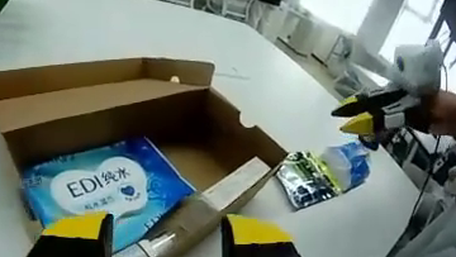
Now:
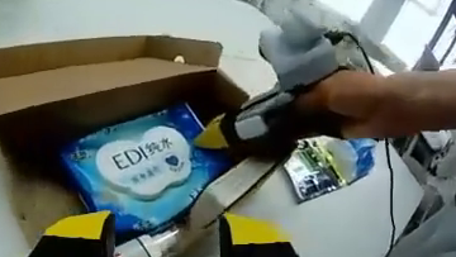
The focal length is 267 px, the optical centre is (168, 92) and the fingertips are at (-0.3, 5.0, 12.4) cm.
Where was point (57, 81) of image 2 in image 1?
[64, 100]
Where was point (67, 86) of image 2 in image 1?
[73, 105]
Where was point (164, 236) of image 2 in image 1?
[161, 240]
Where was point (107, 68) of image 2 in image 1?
[109, 89]
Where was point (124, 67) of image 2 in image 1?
[125, 87]
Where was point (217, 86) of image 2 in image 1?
[209, 104]
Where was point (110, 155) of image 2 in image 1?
[110, 169]
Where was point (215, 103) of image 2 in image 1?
[208, 119]
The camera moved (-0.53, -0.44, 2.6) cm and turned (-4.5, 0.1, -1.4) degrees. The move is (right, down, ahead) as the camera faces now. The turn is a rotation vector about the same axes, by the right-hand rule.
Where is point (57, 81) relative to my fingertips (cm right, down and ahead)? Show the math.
Match in image 1: (64, 100)
Lens distortion: small
Corrected for the turn = (64, 100) rotated by (4.5, -0.1, 1.4) degrees = (63, 76)
Disparity in x = 63 − 57 = 6 px, too small to triangulate
Estimated depth ≈ 28.1 cm
Right of the camera ≈ -12.4 cm
Down from the camera ≈ -1.2 cm
From the fingertips = (right, down, depth) − fingertips = (-12.4, -1.2, 28.1) − (-0.3, 5.0, 12.4) = (-12.1, -6.2, 15.7) cm
Would closing now pinch that exact spot? no
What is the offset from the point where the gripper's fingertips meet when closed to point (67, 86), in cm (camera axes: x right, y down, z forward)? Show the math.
Match in image 1: (73, 105)
Lens distortion: small
Corrected for the turn = (73, 105) rotated by (4.5, -0.1, 1.4) degrees = (72, 82)
Disparity in x = 72 − 67 = 5 px, too small to triangulate
Estimated depth ≈ 25.9 cm
Right of the camera ≈ -10.2 cm
Down from the camera ≈ -0.5 cm
From the fingertips = (right, down, depth) − fingertips = (-10.2, -0.5, 25.9) − (-0.3, 5.0, 12.4) = (-9.9, -5.5, 13.5) cm
Would closing now pinch that exact spot? no
